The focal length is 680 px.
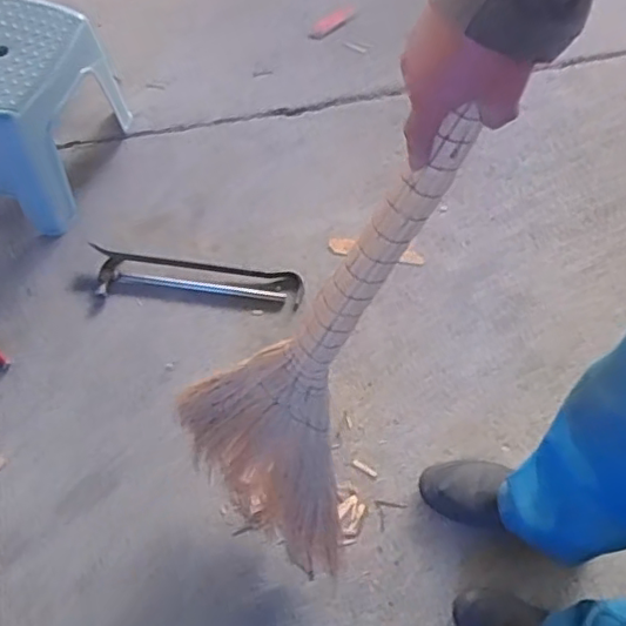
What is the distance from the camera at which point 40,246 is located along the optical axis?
1302mm

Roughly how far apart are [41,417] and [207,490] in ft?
1.056

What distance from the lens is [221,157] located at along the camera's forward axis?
144.3 centimetres

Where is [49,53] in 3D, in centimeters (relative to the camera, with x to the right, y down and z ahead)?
(-45.2, -44.7, 113.2)

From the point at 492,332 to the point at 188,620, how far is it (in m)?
0.728

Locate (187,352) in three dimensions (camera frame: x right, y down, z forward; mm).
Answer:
(-233, 73, 1244)

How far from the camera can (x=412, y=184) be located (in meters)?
0.584

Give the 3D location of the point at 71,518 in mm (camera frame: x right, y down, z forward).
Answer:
(-396, 337, 1091)

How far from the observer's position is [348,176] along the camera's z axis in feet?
4.682

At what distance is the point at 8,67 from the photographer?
112.8 centimetres

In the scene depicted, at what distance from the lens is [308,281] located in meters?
1.327

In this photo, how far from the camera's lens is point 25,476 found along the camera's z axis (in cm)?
112.1

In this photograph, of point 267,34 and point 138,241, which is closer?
point 138,241

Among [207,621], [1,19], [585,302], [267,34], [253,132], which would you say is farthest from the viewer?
[267,34]

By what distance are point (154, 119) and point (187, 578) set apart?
37.00 inches

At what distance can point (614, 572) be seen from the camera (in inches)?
43.38

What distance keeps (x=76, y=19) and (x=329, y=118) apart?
0.566 meters

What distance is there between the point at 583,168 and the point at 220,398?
971 mm

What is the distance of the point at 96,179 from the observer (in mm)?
1362

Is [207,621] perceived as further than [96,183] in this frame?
No

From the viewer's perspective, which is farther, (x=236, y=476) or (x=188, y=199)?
(x=188, y=199)

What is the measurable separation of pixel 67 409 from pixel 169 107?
706 millimetres

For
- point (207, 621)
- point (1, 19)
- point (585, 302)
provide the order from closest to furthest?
1. point (207, 621)
2. point (1, 19)
3. point (585, 302)
